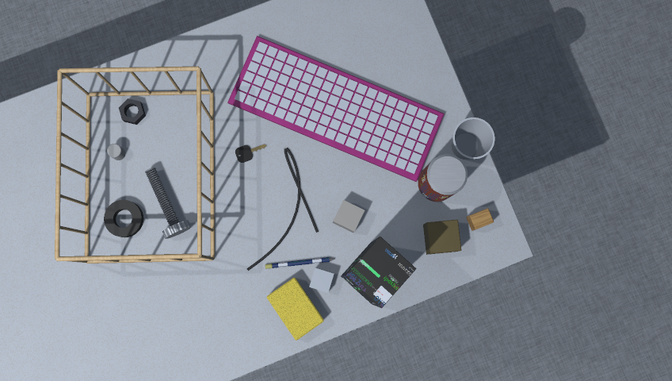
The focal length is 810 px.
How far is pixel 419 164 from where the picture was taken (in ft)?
4.617

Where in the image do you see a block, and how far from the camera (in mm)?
(442, 236), 1355 mm

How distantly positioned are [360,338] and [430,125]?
3.169ft

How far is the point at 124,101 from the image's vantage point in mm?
1398

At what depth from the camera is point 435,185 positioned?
50.98 inches

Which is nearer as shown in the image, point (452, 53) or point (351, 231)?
point (351, 231)

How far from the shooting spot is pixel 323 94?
1.413 m

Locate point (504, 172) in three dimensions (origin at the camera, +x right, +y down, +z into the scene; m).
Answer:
(0.476, -0.050, 2.284)

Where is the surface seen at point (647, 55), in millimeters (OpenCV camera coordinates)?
(898, -390, 2334)

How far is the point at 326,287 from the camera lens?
4.461ft

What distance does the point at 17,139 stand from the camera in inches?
55.37

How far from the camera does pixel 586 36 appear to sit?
91.91 inches

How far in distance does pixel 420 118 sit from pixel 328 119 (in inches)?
6.35

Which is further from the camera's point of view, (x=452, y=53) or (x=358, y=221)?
(x=452, y=53)

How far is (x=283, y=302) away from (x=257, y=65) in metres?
0.413

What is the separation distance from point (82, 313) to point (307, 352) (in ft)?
3.077

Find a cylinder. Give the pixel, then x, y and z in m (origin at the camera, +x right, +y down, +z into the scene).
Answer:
(116, 152), at (-0.374, -0.065, 1.373)

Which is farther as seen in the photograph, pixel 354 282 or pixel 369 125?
pixel 369 125

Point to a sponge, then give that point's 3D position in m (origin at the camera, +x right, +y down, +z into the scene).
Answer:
[295, 309], at (-0.068, 0.198, 1.350)

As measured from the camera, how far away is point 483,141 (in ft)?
4.589
